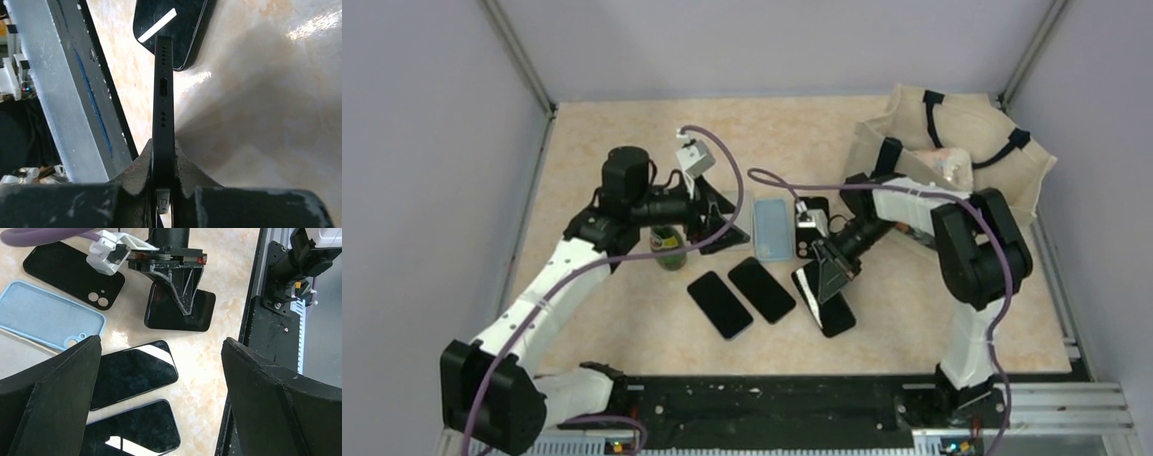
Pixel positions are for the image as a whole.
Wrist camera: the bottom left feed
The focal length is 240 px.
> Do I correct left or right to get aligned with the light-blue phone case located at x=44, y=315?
left
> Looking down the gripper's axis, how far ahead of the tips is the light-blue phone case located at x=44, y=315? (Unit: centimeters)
14.1
